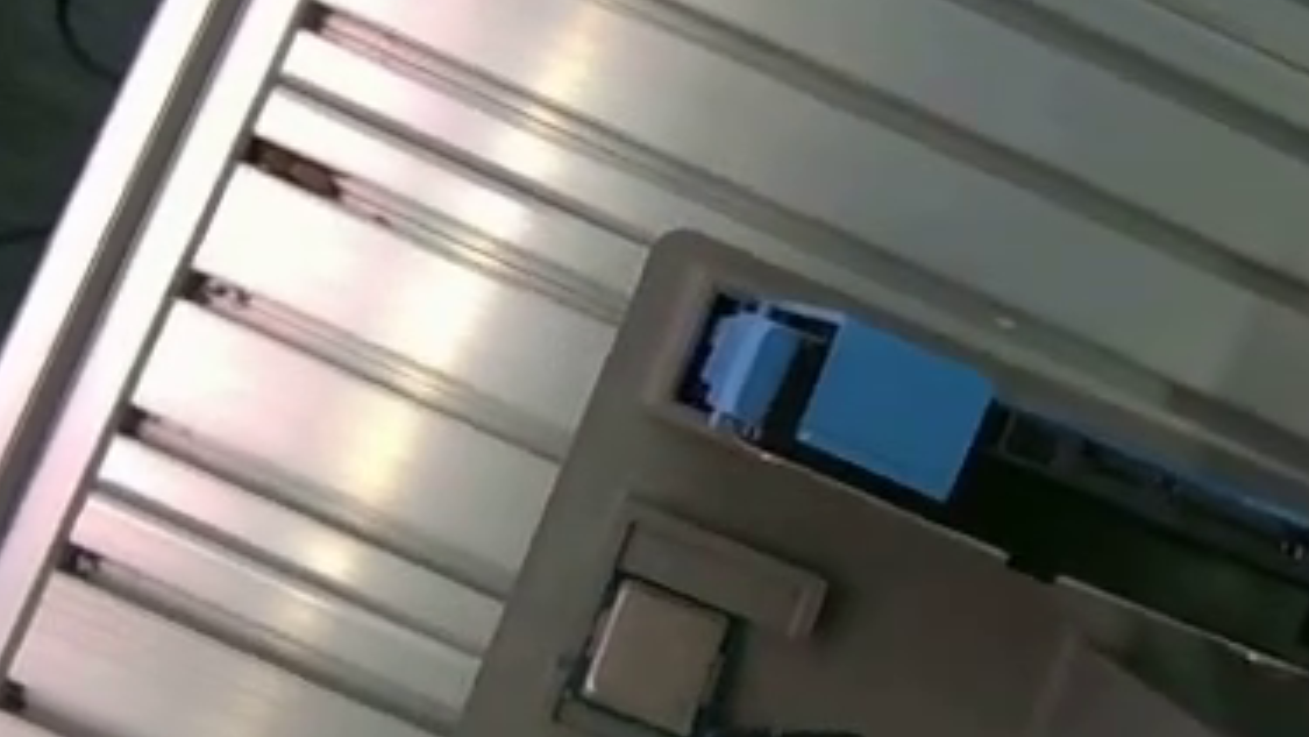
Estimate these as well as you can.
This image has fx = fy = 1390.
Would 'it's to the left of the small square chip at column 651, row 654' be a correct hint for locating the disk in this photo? No.
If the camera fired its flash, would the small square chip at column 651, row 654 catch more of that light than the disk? No.
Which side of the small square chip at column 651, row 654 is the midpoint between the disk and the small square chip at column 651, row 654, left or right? Right.
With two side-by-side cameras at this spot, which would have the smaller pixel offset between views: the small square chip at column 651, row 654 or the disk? The small square chip.
